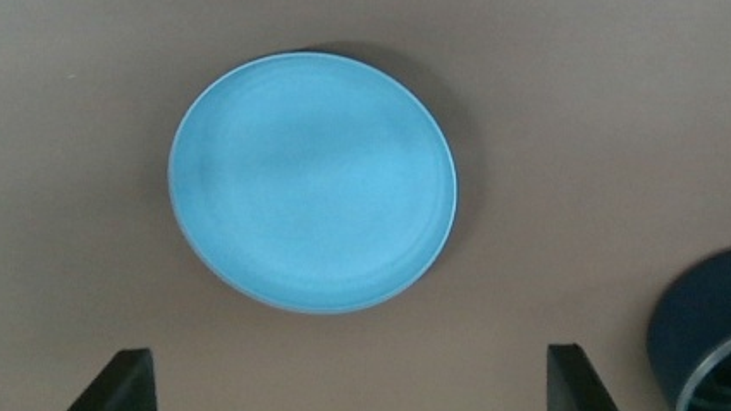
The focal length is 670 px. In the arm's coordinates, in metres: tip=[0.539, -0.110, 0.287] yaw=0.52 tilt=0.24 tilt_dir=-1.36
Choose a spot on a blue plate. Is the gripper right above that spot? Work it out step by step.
Blue plate: pixel (312, 169)
Spot straight below the gripper: (410, 50)
Error right in the picture ≈ -0.070 m
Error up in the picture ≈ -0.087 m
Picture right, in the arm's axes = (cos(yaw), sin(yaw)) = (cos(0.52), sin(0.52)) = (0.868, 0.497)
Picture up, in the arm's axes = (-sin(yaw), cos(yaw)) = (-0.497, 0.868)
Move = error right * picture right + error up * picture up = -0.070 * (0.868, 0.497) + (-0.087) * (-0.497, 0.868) = (-0.018, -0.110) m
New position = tip + move = (0.539, -0.110) + (-0.018, -0.110) = (0.521, -0.220) m
Distance to move = sqrt((-0.018)^2 + (-0.110)^2) = 0.111 m
Lined up (within 0.02 m)? 0.111 >= 0.02, so no
